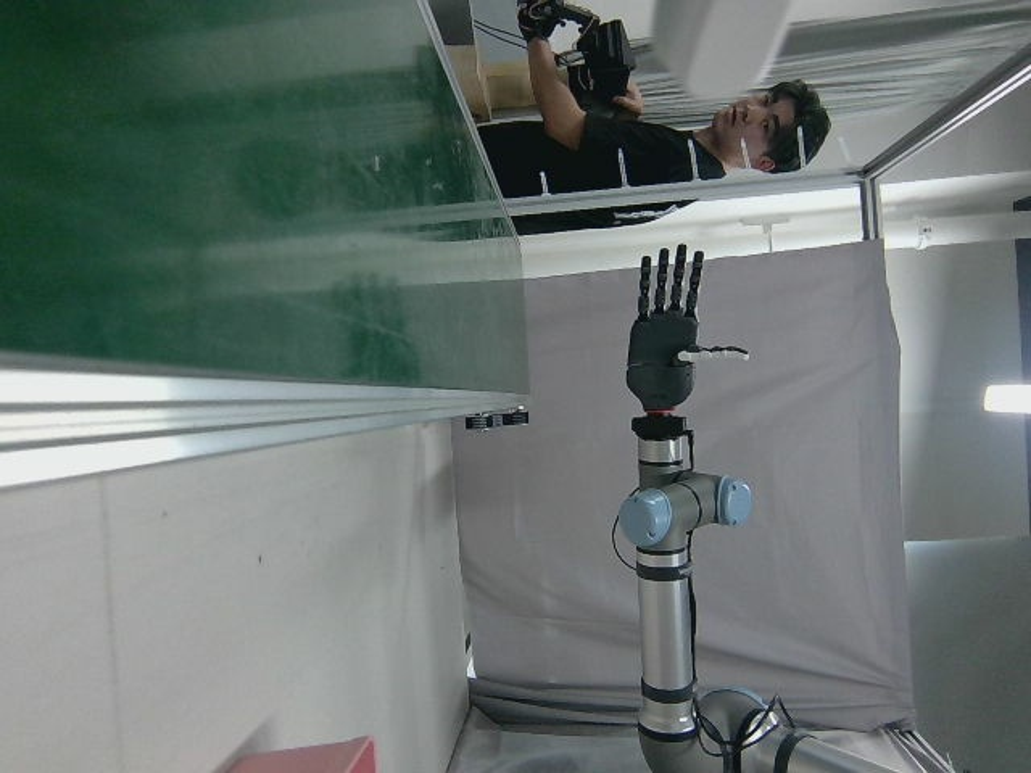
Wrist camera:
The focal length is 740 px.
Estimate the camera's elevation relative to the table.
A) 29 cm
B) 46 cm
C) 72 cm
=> A)
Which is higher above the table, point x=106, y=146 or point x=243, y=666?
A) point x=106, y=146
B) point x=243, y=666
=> A)
